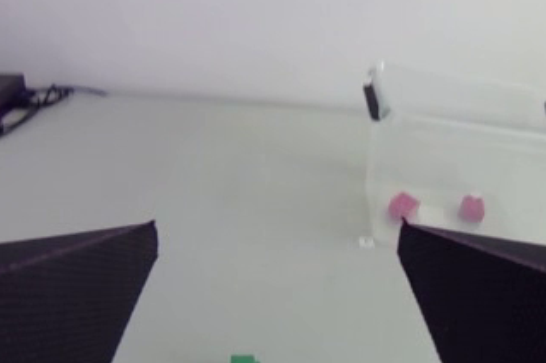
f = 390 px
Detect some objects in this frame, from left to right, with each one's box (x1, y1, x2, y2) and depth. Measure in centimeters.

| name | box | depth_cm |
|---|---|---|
| pink block | [389, 192, 419, 221] | 41.5 |
| pink block | [459, 195, 486, 223] | 41.1 |

